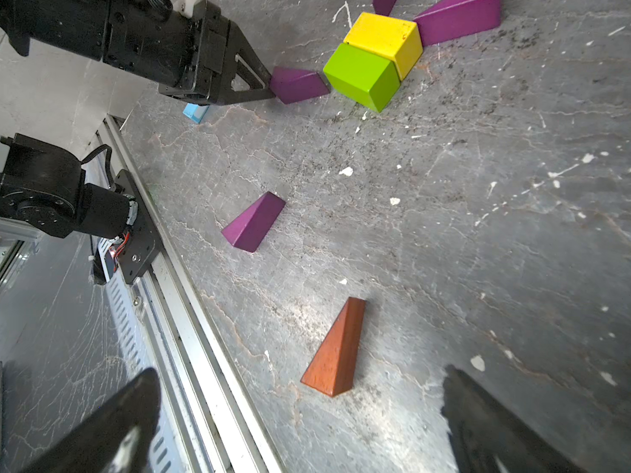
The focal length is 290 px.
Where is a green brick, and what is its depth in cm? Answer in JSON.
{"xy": [362, 75], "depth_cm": 23.8}
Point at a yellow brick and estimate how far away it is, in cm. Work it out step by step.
Pixel: (385, 36)
Edge pixels: (358, 18), (418, 58)
Size in pixels = sqrt((418 - 358)**2 + (58 - 18)**2) = 72 px
Real size ~ 6.4 cm
Distance from the camera = focal length * real size / size in pixels = 290 * 6.4 / 72 = 25.8 cm
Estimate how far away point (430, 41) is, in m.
0.24
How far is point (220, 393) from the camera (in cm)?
26.0
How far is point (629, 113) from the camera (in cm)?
16.6
